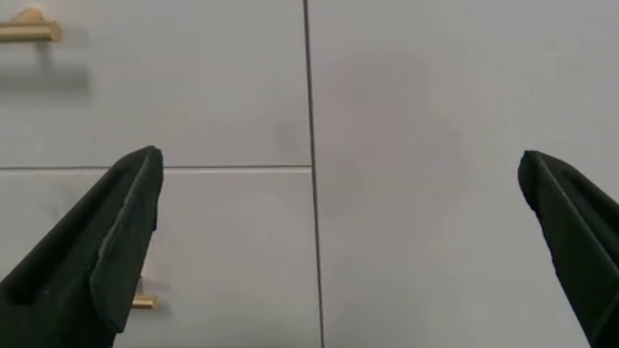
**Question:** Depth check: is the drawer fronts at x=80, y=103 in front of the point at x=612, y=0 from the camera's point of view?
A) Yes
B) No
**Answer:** B) No

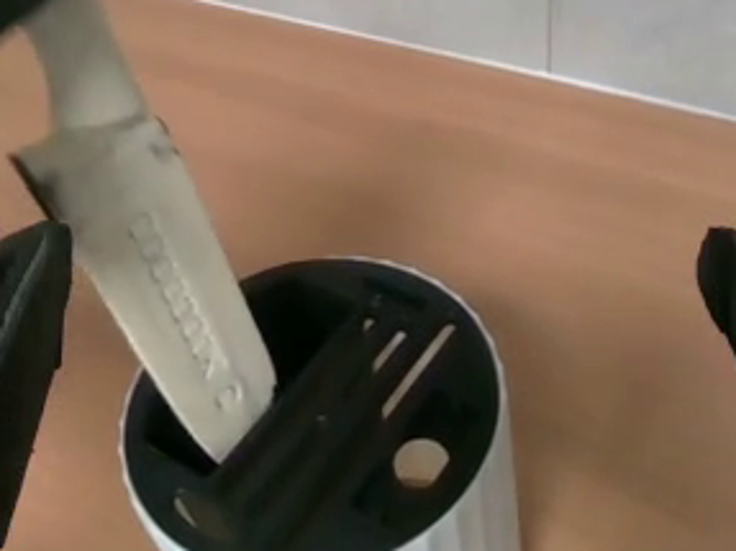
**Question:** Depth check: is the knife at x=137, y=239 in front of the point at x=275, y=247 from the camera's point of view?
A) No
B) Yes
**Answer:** B) Yes

